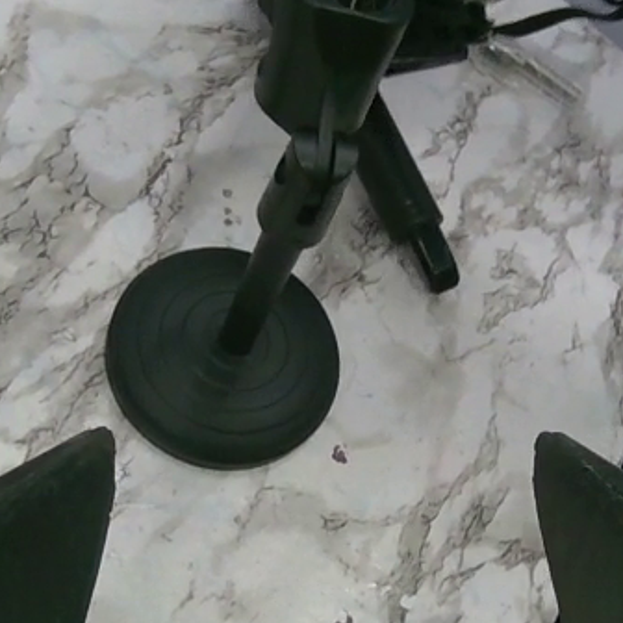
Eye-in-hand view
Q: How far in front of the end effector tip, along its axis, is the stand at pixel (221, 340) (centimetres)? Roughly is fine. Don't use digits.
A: fourteen centimetres
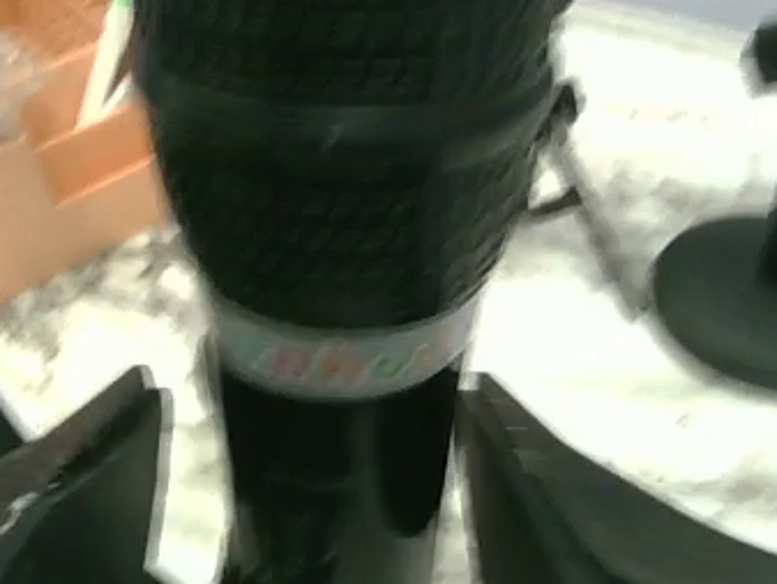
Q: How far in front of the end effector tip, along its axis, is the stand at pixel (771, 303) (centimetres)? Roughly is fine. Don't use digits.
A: seventeen centimetres
